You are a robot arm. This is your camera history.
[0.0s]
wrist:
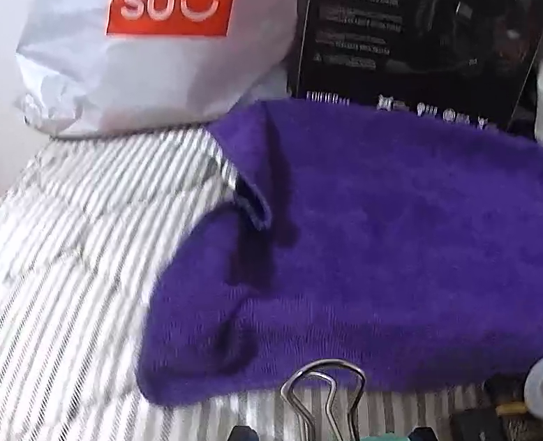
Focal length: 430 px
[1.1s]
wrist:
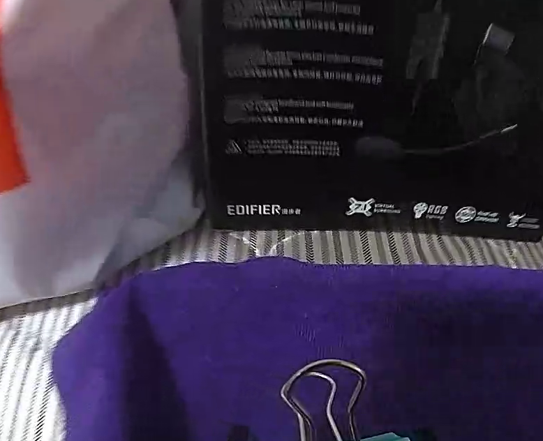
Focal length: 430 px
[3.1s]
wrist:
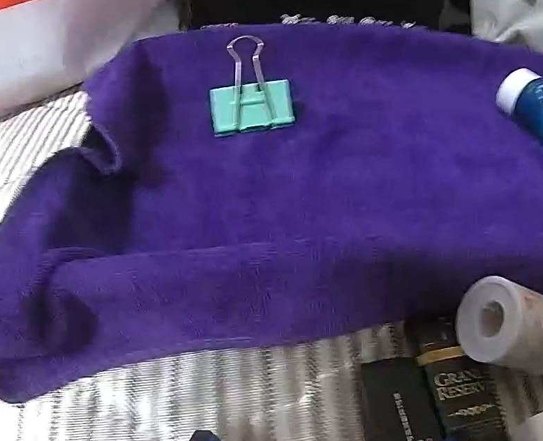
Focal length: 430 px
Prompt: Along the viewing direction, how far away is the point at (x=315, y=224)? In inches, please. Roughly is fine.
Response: I'd estimate 7in.

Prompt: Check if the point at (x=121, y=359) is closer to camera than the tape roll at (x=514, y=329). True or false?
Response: False.

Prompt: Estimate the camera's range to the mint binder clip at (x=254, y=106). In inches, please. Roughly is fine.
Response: Around 9in.

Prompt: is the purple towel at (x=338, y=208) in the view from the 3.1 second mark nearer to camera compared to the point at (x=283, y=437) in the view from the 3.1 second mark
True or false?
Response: False.

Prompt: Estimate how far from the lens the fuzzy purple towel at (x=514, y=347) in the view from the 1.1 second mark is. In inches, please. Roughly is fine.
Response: The camera is 7in from the fuzzy purple towel at (x=514, y=347) in the view from the 1.1 second mark.

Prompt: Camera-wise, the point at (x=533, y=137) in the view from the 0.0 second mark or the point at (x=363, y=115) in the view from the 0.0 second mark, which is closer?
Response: The nearer one is the point at (x=363, y=115) in the view from the 0.0 second mark.

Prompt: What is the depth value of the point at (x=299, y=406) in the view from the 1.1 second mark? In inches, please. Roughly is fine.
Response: Close to 6in.

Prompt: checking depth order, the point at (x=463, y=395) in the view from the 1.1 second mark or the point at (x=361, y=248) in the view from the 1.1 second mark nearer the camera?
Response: I'd say the point at (x=463, y=395) in the view from the 1.1 second mark.

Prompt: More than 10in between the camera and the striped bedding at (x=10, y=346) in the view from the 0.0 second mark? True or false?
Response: False.

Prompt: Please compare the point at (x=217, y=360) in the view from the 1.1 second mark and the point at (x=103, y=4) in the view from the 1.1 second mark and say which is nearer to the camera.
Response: The point at (x=103, y=4) in the view from the 1.1 second mark is the nearer one.

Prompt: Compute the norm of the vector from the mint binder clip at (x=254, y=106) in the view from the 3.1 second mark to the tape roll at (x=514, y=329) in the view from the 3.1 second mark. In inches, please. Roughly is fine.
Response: That's roughly 7in.

